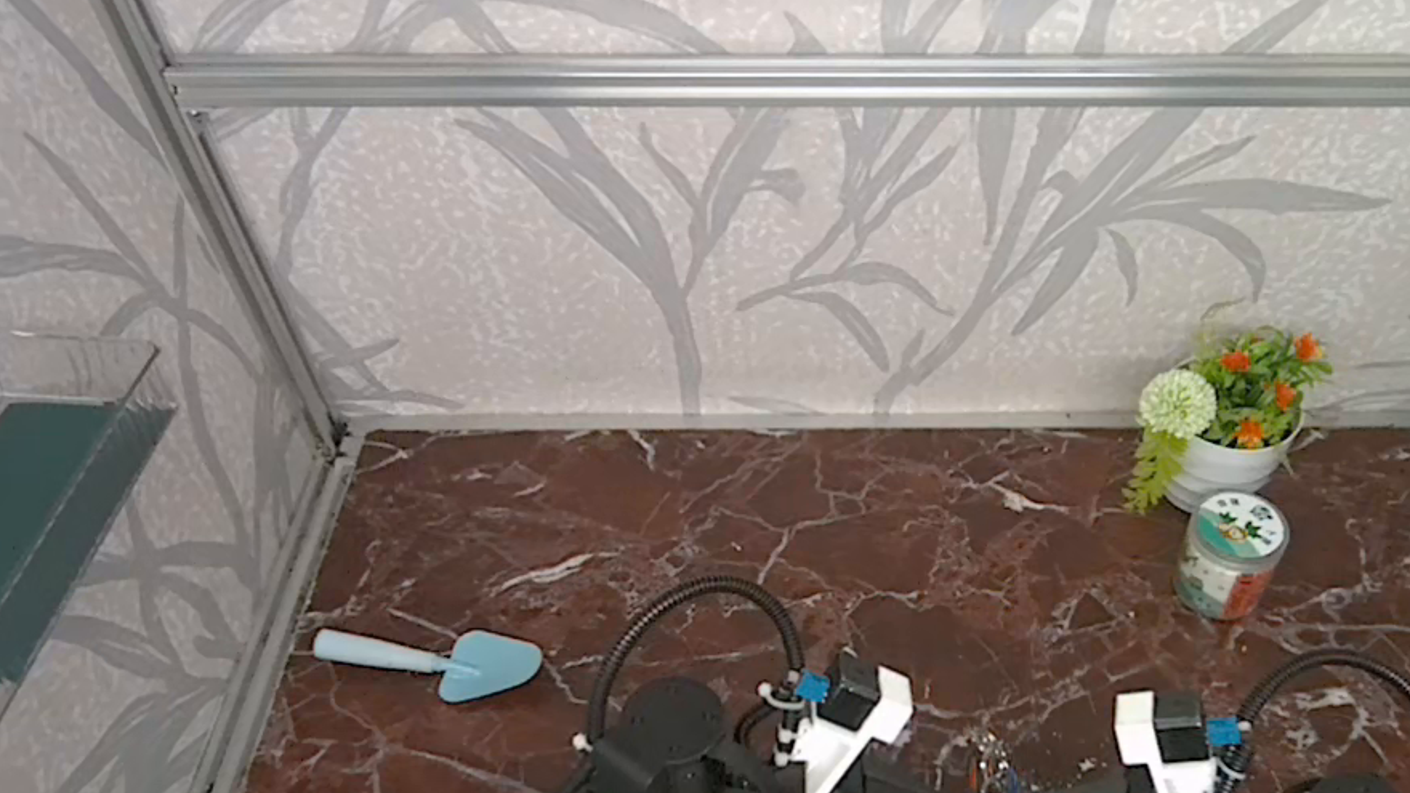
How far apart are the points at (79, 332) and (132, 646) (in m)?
0.254
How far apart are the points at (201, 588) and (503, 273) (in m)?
0.400
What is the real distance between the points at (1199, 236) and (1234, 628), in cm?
37.5
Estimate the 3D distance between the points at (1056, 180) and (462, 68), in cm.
52.1
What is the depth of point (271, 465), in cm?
119.7
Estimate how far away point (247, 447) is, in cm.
115.0
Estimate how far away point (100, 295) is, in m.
0.923
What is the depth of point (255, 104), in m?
1.000
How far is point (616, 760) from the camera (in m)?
0.619
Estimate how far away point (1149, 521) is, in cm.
116.8
